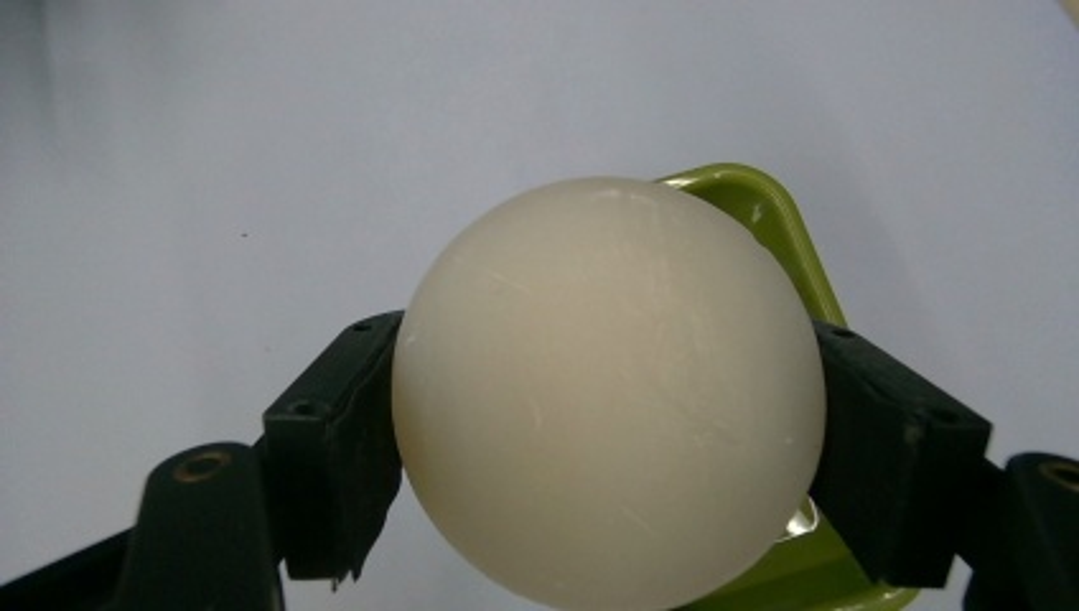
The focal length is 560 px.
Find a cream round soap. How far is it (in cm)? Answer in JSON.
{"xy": [609, 380], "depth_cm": 7.1}
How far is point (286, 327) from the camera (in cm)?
20.0
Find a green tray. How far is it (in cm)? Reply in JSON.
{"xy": [807, 576], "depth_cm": 15.3}
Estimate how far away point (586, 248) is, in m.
0.074
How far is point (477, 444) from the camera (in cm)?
7.4
